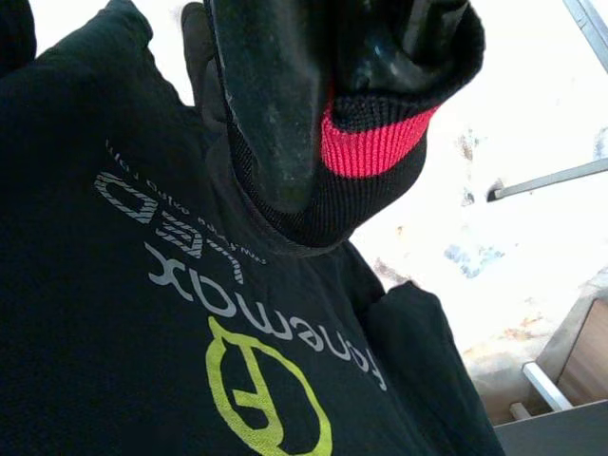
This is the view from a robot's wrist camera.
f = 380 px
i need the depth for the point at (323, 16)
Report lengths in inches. 2.9
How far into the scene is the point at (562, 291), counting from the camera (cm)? 113.2
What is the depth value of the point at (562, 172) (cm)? 69.1
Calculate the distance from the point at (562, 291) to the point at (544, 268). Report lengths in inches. 5.4
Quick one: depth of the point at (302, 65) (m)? 0.076
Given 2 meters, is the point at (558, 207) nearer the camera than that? yes
